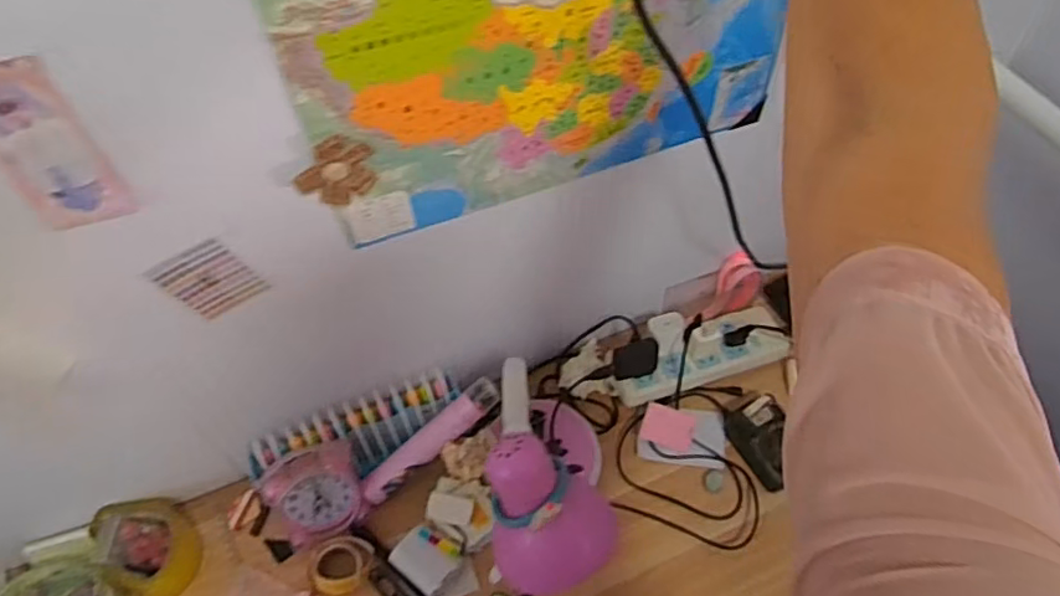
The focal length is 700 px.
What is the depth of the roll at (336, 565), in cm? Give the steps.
Endpoints: (310, 566), (371, 565)
Actual size ≈ 6.6 cm
Apparent size = √((371 − 310)² + (566 − 565)²) = 61 px
Depth = focal length × actual size ÷ apparent size = 700 × 6.6 ÷ 61 = 75.7 cm
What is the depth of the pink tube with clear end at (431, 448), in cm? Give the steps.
Endpoints: (363, 498), (494, 383)
Actual size ≈ 19.5 cm
Apparent size = √((494 − 363)² + (498 − 383)²) = 174 px
Depth = focal length × actual size ÷ apparent size = 700 × 19.5 ÷ 174 = 78.4 cm
